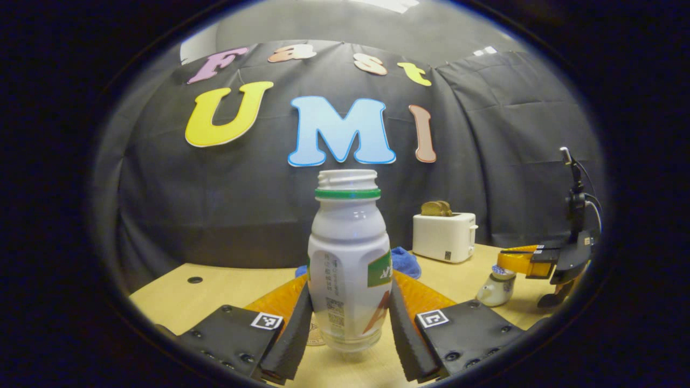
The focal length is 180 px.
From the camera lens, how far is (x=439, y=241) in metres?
0.470

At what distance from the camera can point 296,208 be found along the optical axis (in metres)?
0.506

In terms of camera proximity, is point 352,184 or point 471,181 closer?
point 352,184

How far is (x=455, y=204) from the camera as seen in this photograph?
2.416 ft

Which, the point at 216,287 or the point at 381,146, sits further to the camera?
the point at 381,146

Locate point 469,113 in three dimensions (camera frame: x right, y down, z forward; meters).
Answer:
(0.742, -0.567, 0.724)

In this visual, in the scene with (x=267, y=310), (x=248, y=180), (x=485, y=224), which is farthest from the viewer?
(x=485, y=224)

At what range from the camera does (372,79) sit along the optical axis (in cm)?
63.6

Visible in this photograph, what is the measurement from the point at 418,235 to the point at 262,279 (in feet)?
1.758

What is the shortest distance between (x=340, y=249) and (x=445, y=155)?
876 millimetres

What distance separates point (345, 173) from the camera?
8.9cm

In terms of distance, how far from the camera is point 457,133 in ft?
2.533

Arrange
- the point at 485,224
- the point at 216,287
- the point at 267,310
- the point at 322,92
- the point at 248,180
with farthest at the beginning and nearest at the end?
the point at 485,224, the point at 322,92, the point at 248,180, the point at 216,287, the point at 267,310

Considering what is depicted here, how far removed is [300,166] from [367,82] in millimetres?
561

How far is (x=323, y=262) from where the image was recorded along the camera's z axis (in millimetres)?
88

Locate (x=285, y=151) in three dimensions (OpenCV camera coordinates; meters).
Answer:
(-0.191, -0.163, 0.502)

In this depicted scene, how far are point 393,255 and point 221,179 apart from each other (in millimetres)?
600

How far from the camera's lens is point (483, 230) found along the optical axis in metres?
0.656

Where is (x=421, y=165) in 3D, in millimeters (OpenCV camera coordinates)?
(325, -154, 678)

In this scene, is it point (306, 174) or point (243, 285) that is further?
point (306, 174)

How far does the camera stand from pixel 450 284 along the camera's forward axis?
31.3 centimetres

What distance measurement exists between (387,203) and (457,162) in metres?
0.516

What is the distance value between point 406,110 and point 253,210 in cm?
78.7
